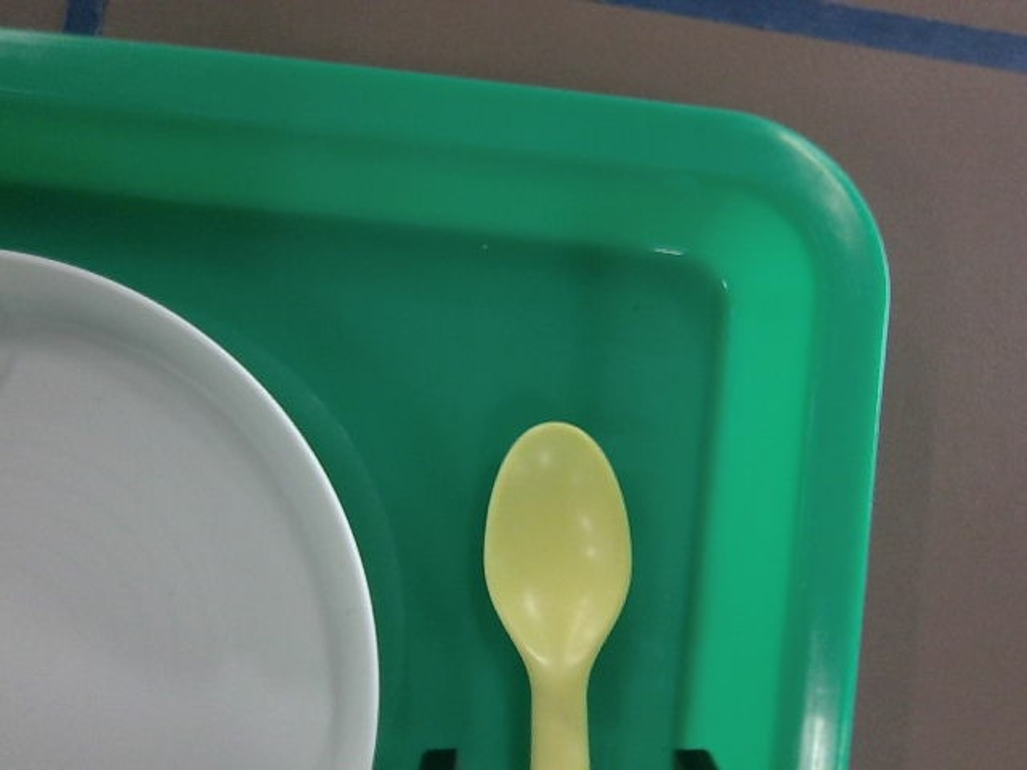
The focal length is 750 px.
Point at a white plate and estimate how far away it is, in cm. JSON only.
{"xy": [186, 626], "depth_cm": 17.0}
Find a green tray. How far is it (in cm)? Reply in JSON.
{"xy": [443, 263], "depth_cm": 17.9}
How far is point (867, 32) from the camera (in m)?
0.186
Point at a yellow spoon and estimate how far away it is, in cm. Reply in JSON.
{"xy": [557, 541], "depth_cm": 16.3}
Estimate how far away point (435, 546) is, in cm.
17.7
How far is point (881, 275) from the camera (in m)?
0.154
